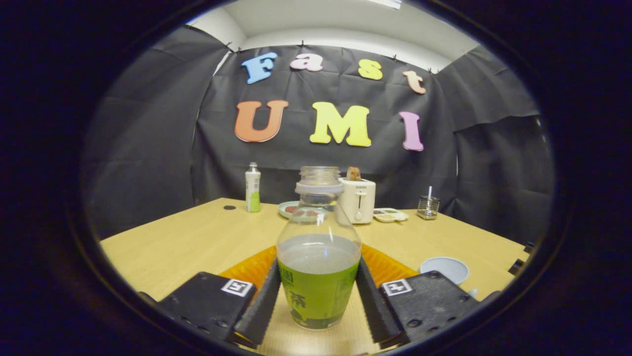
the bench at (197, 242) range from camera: 25.0 centimeters
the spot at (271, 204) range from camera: 77.0 centimeters
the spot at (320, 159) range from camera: 83.6 centimeters
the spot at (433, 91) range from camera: 83.1 centimeters
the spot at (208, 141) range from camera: 74.1 centimeters
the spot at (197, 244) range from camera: 24.2 centimeters
